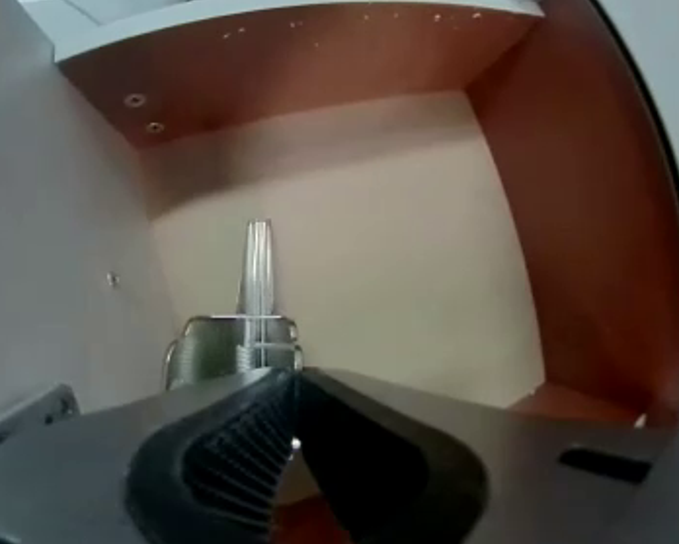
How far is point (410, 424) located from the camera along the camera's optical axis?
73 millimetres

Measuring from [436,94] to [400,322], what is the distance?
17.6 cm

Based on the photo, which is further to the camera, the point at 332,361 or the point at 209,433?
the point at 332,361

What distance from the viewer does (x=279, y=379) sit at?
10.1 cm

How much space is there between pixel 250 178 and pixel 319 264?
0.07 metres

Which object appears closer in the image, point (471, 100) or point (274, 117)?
point (274, 117)

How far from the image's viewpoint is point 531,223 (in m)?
0.21

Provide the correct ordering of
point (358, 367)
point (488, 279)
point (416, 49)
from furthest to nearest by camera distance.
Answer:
point (488, 279)
point (358, 367)
point (416, 49)

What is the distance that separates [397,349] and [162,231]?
0.17 meters

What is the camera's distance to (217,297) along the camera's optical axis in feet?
0.57

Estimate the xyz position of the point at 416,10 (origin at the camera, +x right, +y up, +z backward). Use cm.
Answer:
(4.1, 11.9, -10.4)

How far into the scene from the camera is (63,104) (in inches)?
2.80

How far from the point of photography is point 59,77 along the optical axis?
0.07 metres

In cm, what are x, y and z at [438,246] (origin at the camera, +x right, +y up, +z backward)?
(7.0, 1.7, -20.9)

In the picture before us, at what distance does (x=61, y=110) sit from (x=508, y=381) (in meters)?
0.33

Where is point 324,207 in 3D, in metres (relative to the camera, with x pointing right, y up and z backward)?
(-0.009, 0.041, -0.186)

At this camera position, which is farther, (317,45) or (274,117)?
(274,117)

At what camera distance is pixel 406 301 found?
0.20 m

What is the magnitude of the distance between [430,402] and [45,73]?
0.17 m

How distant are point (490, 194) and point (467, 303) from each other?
8.7cm

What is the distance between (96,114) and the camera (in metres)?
0.10

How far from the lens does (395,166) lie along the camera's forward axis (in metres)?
0.20

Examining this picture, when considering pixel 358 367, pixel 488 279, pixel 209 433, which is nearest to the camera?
pixel 209 433
